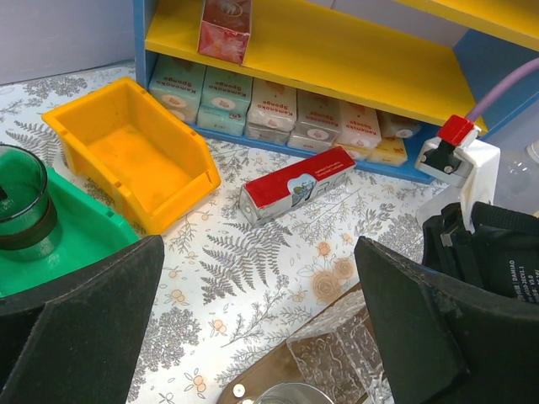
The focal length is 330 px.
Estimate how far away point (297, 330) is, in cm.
40.2
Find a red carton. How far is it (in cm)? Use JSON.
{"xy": [280, 191], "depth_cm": 44.3}
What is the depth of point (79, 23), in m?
0.476
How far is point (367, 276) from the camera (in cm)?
13.4
